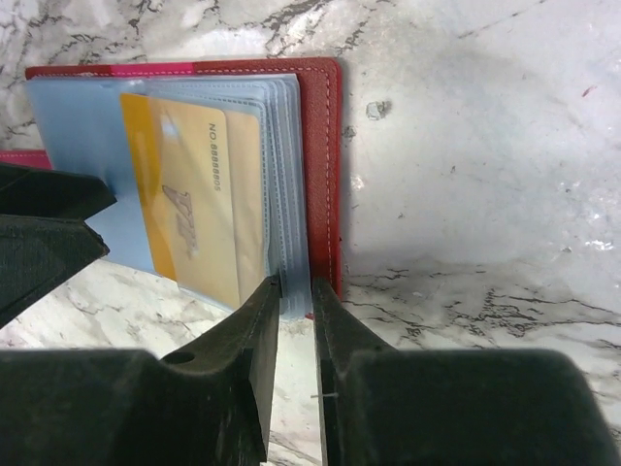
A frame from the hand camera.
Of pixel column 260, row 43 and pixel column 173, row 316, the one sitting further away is pixel column 173, row 316.
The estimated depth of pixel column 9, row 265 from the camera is 0.117m.
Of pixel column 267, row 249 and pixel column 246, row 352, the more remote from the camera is pixel column 267, row 249.
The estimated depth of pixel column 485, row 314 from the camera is 0.135m.
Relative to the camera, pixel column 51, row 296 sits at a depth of 0.280m.
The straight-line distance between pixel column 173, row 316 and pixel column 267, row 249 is 0.108m.
